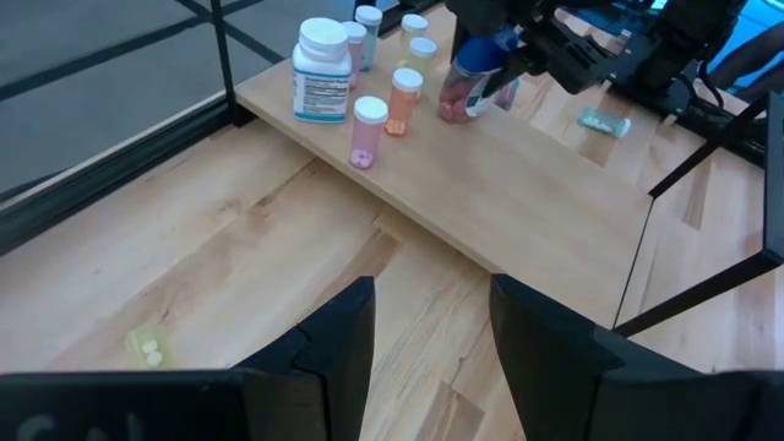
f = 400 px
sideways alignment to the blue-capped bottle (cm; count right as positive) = 6.6
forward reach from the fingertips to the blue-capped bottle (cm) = 28.1
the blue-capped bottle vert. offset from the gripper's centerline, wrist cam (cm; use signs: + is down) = -7.7
